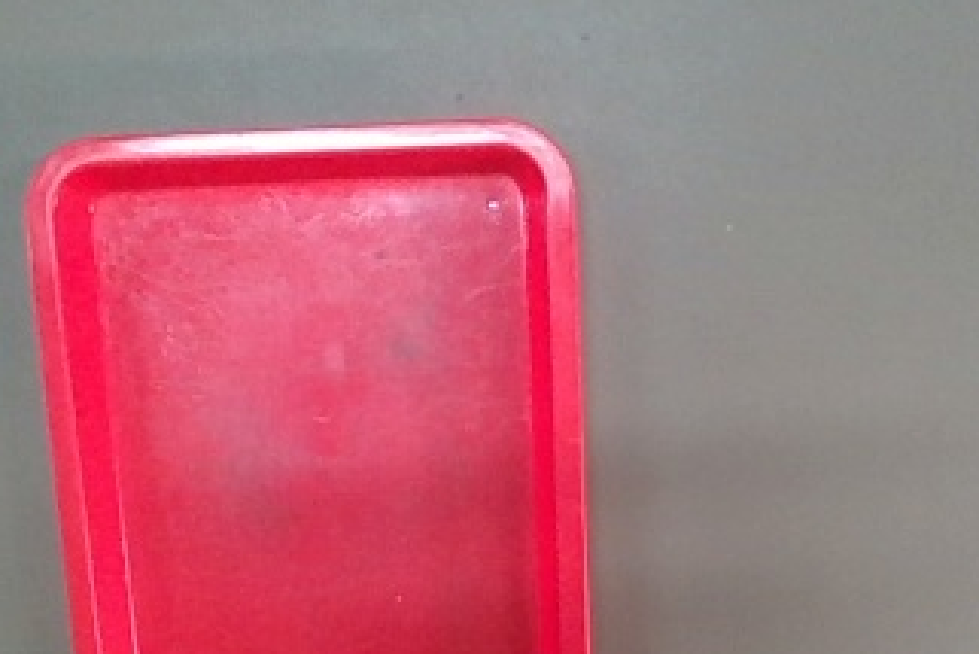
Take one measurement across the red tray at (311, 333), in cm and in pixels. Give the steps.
Physical span ≈ 26.4 cm
Edge pixels: (57, 466), (582, 443)
Span in pixels = √((582 - 57)² + (466 - 443)²) = 526 px
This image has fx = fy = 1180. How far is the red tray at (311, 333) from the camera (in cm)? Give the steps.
Depth = focal length × physical span / span in pixels = 1180 × 26.4 / 526 = 59.2 cm
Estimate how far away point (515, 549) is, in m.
0.627
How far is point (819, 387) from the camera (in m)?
0.614
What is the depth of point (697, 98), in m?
0.586
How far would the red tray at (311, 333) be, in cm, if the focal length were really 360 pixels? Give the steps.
Depth = focal length × physical span / span in pixels = 360 × 26.4 / 526 = 18.1 cm
